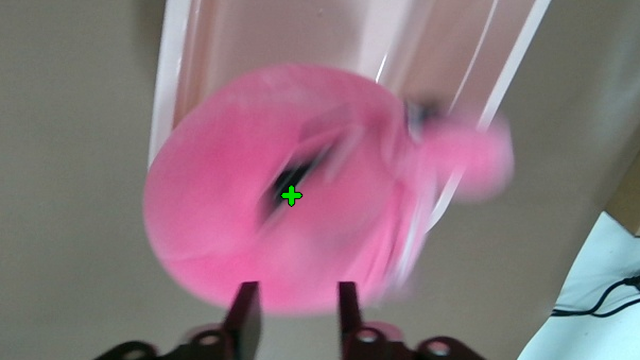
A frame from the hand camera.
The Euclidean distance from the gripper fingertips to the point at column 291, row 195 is 48 mm.
